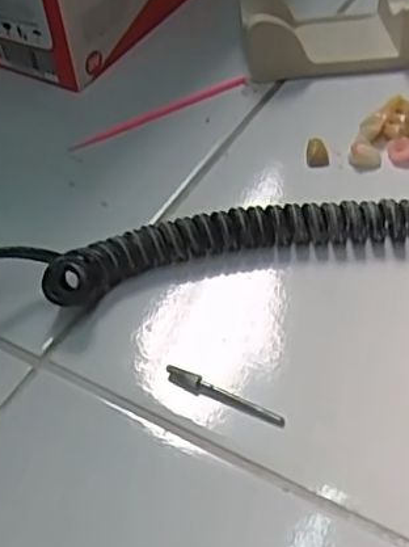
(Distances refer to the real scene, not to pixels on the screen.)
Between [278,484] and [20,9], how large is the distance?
247 millimetres

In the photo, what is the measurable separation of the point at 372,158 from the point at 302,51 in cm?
7.2

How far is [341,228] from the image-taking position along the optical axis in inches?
11.61

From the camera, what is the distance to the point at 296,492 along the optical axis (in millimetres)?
238

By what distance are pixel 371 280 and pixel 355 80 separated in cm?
12.7

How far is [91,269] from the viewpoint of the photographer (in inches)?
11.14

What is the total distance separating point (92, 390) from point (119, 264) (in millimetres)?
50

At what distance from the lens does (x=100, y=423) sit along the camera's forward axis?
0.262 m

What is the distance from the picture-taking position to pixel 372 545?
0.741 ft

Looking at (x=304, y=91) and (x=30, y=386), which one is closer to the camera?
(x=30, y=386)

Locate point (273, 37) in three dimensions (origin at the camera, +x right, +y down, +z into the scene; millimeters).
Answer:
(33, -113, 355)

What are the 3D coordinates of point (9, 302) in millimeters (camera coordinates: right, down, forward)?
(-74, 11, 291)

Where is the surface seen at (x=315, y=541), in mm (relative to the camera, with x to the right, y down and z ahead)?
(33, 79, 229)

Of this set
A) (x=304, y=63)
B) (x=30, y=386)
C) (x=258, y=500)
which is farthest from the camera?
(x=304, y=63)

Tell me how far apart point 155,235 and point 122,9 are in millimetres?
148

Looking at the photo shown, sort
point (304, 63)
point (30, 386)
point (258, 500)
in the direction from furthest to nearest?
1. point (304, 63)
2. point (30, 386)
3. point (258, 500)

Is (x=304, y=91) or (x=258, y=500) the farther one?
(x=304, y=91)

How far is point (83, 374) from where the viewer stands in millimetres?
272

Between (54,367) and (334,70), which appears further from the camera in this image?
(334,70)

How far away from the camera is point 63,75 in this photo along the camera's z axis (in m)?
0.373

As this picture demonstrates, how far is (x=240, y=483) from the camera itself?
9.63 inches

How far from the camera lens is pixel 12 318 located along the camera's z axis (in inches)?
11.33

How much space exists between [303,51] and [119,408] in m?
0.199
